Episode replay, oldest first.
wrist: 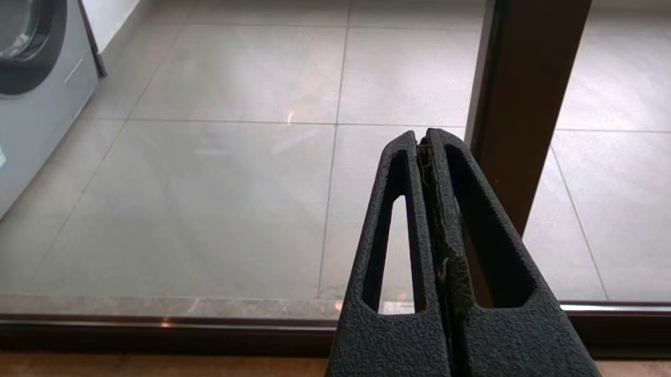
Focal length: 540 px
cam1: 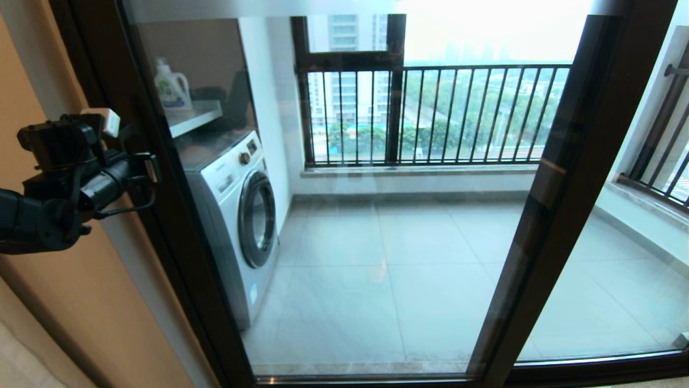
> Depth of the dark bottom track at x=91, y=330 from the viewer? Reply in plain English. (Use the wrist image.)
That's 98.3 cm.
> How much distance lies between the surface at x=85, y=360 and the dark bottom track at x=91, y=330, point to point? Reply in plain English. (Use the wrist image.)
About 5.3 cm.
